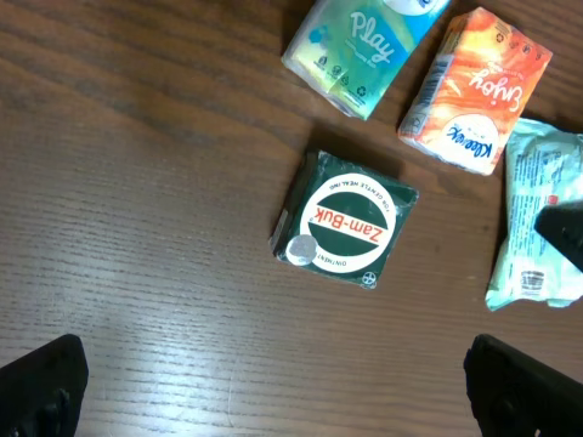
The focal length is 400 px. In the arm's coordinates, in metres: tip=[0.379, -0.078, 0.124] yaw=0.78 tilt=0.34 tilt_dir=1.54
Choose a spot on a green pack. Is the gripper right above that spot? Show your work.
Green pack: at (349, 205)
Spot straight below the gripper: (210, 228)
Gap right in the picture: about 0.069 m
Gap up in the picture: about 0.017 m
Picture right, in the arm's axes = (cos(yaw), sin(yaw)) = (cos(0.78), sin(0.78)) = (0.711, 0.703)
Picture up, in the arm's axes = (-sin(yaw), cos(yaw)) = (-0.703, 0.711)
Move = gap right * picture right + gap up * picture up = 0.069 * (0.711, 0.703) + 0.017 * (-0.703, 0.711) = (0.037, 0.061) m
Goal = tip + move = (0.379, -0.078) + (0.037, 0.061) = (0.416, -0.017) m
Length of the move = sqrt(0.037^2 + 0.061^2) = 0.071 m
Lined up (within 0.02 m)? 0.071 >= 0.02, so no
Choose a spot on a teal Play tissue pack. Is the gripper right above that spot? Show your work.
Teal Play tissue pack: at (360, 35)
Spot straight below the gripper: (210, 228)
Gap right in the picture: about 0.067 m
Gap up in the picture: about 0.097 m
Picture right, in the arm's axes = (cos(yaw), sin(yaw)) = (cos(0.78), sin(0.78)) = (0.711, 0.703)
Picture up, in the arm's axes = (-sin(yaw), cos(yaw)) = (-0.703, 0.711)
Move = gap right * picture right + gap up * picture up = 0.067 * (0.711, 0.703) + 0.097 * (-0.703, 0.711) = (-0.021, 0.116) m
Goal = tip + move = (0.379, -0.078) + (-0.021, 0.116) = (0.358, 0.038) m
Length of the move = sqrt((-0.021)^2 + 0.116^2) = 0.118 m
Lined up (within 0.02 m)? 0.118 >= 0.02, so no
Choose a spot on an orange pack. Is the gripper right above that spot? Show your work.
Orange pack: at (490, 64)
Spot straight below the gripper: (210, 228)
Gap right in the picture: about 0.141 m
Gap up in the picture: about 0.090 m
Picture right, in the arm's axes = (cos(yaw), sin(yaw)) = (cos(0.78), sin(0.78)) = (0.711, 0.703)
Picture up, in the arm's axes = (-sin(yaw), cos(yaw)) = (-0.703, 0.711)
Move = gap right * picture right + gap up * picture up = 0.141 * (0.711, 0.703) + 0.090 * (-0.703, 0.711) = (0.037, 0.163) m
Goal = tip + move = (0.379, -0.078) + (0.037, 0.163) = (0.416, 0.085) m
Length of the move = sqrt(0.037^2 + 0.163^2) = 0.167 m
Lined up (within 0.02 m)? 0.167 >= 0.02, so no
